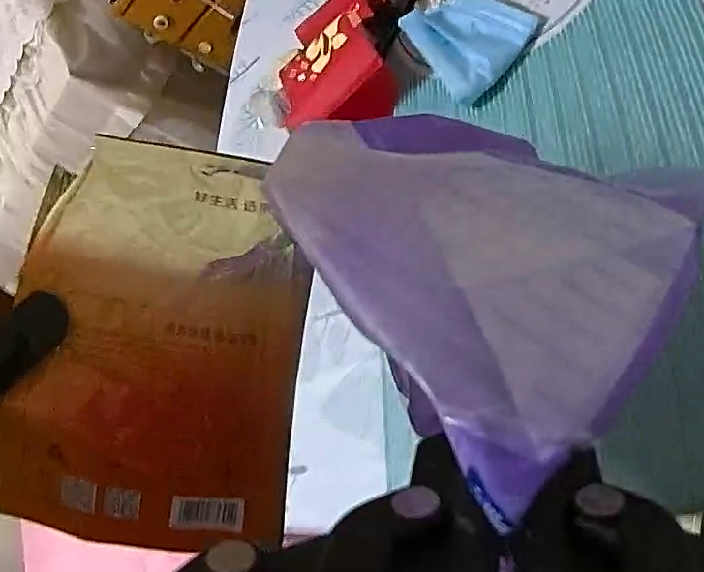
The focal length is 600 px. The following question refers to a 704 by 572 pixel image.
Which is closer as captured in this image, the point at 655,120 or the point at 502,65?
the point at 655,120

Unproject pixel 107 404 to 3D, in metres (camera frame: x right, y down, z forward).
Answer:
(-0.086, 0.041, 0.189)

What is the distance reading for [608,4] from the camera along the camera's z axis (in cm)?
27.2

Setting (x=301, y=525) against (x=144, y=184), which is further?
(x=301, y=525)

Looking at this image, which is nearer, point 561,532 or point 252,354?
point 561,532

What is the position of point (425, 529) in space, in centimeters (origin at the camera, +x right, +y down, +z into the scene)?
(0.9, 3.5, 7.9)

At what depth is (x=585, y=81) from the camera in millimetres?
275

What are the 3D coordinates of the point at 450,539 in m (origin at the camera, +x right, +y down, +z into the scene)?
(0.012, 0.037, 0.079)

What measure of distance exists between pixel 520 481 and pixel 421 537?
1.8 centimetres

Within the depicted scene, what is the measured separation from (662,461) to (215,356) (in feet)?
0.58

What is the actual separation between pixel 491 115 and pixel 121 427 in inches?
9.86

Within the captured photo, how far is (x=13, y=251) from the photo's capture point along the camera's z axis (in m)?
1.91

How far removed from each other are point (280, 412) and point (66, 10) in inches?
52.67

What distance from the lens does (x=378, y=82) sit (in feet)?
1.20

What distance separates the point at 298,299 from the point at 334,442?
6.72 inches

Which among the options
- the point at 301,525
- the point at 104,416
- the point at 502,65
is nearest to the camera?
the point at 104,416

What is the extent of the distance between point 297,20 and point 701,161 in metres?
0.43

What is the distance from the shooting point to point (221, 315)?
0.20 m

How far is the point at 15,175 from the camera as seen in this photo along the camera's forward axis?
152.4 centimetres

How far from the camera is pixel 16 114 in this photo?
53.76 inches

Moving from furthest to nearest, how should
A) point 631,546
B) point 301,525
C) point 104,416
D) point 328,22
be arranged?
point 328,22, point 301,525, point 104,416, point 631,546

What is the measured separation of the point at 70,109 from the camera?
1.28 metres

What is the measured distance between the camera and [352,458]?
1.128ft
